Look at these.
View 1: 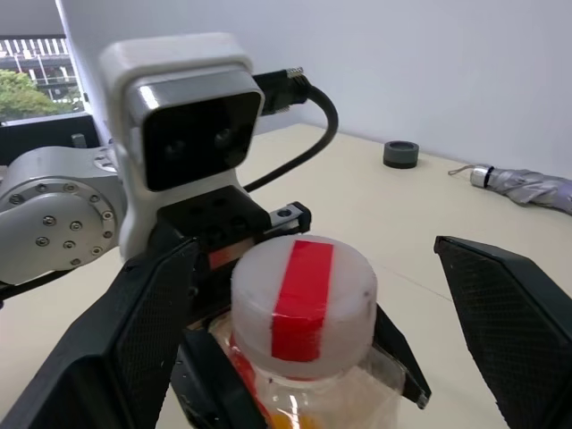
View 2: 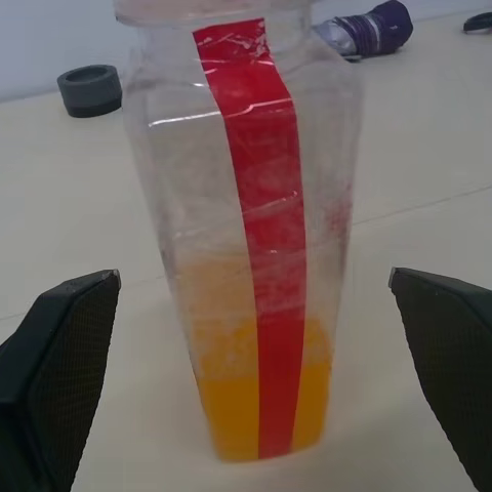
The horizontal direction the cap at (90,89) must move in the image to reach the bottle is right.
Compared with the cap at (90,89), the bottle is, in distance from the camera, closer.
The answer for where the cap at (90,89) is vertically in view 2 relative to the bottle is up.
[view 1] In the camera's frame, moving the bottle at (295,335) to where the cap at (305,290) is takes 0.3cm right, 1.0cm up and 0.6cm forward.
